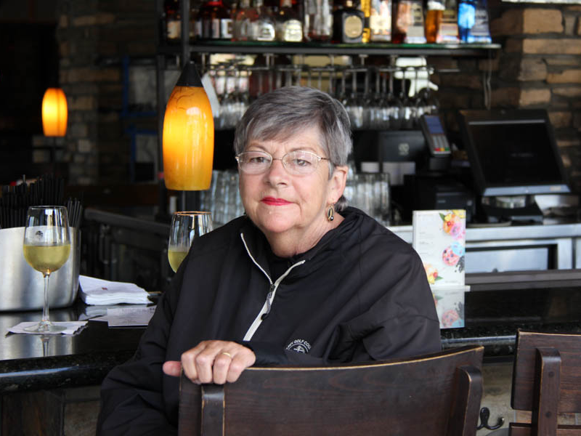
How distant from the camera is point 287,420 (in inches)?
39.5

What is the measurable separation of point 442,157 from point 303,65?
801mm

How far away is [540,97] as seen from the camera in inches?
173

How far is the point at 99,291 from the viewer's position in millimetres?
2135

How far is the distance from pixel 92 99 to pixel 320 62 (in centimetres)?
269

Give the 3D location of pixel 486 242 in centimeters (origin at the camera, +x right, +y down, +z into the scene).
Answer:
(89, 11, 366)

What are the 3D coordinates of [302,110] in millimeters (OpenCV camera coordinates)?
(23, -209, 1565)

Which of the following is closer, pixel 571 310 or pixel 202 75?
pixel 571 310

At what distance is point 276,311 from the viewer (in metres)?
1.51

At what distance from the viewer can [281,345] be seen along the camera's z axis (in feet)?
4.84

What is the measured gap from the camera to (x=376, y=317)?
1.42 metres

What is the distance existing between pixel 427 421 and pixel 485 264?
2.72m

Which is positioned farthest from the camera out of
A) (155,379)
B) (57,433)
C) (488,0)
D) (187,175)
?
(488,0)

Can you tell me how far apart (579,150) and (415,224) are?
272cm

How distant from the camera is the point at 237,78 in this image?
3906 millimetres

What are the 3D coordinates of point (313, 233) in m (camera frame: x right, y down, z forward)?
(0.05, 0.03, 1.63)

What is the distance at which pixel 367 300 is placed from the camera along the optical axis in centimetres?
147

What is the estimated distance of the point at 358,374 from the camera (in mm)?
1019

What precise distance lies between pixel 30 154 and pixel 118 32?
344cm

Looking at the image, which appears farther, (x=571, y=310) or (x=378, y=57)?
(x=378, y=57)

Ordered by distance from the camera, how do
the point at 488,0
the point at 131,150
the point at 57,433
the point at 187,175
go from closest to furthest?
the point at 57,433, the point at 187,175, the point at 488,0, the point at 131,150

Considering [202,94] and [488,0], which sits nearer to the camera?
[202,94]

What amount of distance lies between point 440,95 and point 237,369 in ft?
13.3
